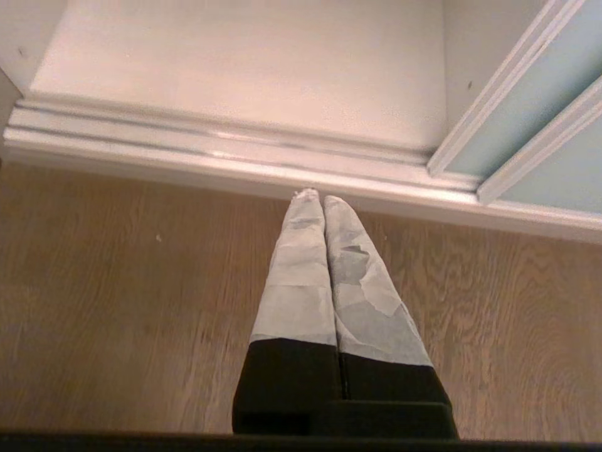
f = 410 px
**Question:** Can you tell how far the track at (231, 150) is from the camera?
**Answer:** about 69.9 cm

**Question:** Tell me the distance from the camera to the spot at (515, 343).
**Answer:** about 70.6 cm

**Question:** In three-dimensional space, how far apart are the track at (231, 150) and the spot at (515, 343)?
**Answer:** about 59.2 cm

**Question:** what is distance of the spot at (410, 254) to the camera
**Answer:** about 73.9 cm

